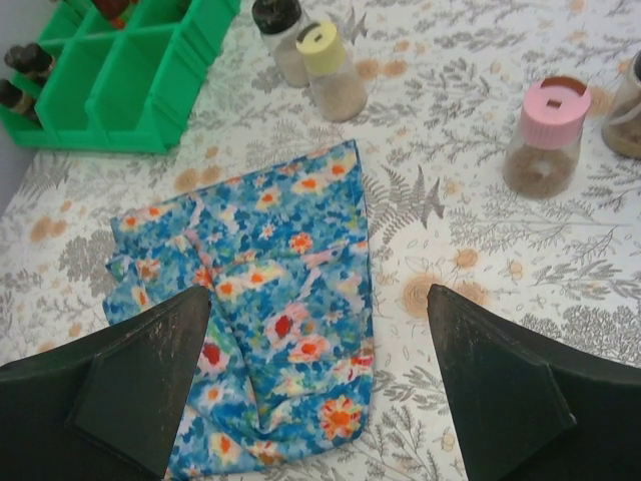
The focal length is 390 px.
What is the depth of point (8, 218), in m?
0.672
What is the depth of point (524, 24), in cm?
46.2
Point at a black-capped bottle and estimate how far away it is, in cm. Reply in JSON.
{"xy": [18, 102], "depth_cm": 62.7}
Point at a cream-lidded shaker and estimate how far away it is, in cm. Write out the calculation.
Position in the image: (339, 92)
Endpoints: (307, 27), (351, 117)
Size in the image = √((351 - 307)² + (117 - 27)²) = 100 px
Actual size ≈ 11.5 cm
Depth = focal length × actual size / size in the image = 390 × 11.5 / 100 = 44.9 cm
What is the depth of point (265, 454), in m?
0.337
